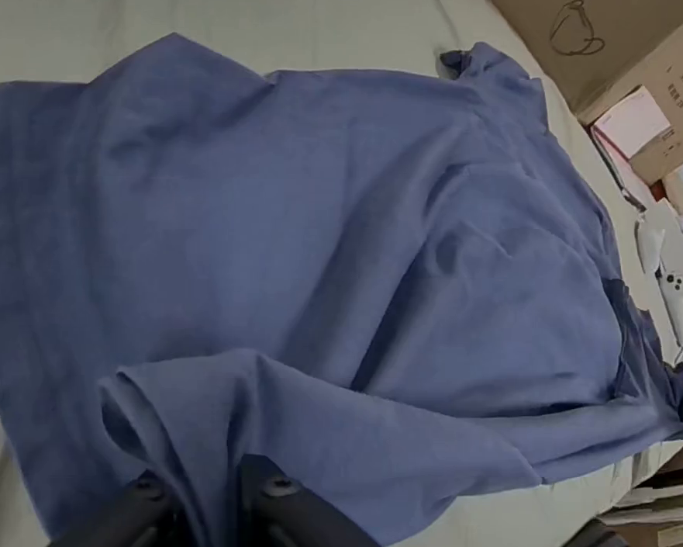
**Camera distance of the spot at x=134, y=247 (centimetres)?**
16.6

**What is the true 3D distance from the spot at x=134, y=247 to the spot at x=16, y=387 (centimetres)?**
7.4

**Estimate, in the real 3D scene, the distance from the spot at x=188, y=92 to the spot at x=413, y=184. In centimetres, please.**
14.8

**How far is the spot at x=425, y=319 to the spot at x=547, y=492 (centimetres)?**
16.8

